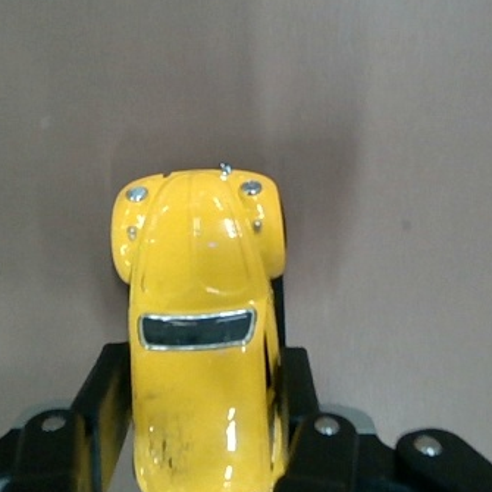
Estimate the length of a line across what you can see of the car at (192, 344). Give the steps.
Real size ≈ 3.9 cm
Edges: (131, 351), (278, 336)
Apparent size = √((278 - 131)² + (351 - 336)²) = 148 px
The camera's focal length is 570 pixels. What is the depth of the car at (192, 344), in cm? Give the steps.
Depth = focal length × real size / apparent size = 570 × 3.9 / 148 = 15.0 cm
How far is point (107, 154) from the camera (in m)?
0.170
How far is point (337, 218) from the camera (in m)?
0.172
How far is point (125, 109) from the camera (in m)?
0.168
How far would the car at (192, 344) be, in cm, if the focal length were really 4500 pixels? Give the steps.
Depth = focal length × real size / apparent size = 4500 × 3.9 / 148 = 118.6 cm
